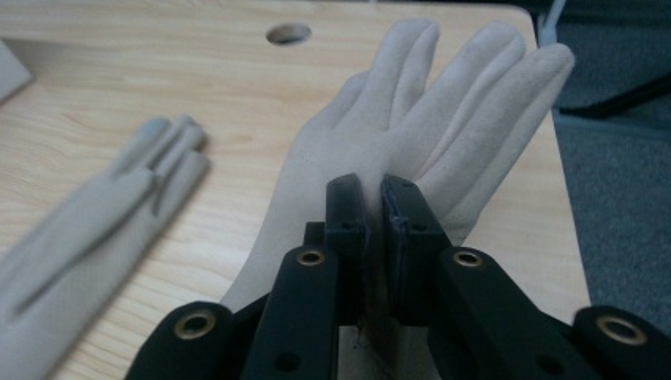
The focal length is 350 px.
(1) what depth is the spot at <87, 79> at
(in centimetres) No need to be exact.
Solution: 35 cm.
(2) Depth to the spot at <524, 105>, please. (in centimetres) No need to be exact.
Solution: 12 cm.
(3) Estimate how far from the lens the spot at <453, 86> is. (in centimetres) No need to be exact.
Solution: 13 cm.
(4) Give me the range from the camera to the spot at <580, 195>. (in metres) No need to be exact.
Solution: 0.93 m.
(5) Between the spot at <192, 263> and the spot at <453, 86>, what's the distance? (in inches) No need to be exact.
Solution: 7 in.
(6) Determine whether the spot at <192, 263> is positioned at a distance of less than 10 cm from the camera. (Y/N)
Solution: N.
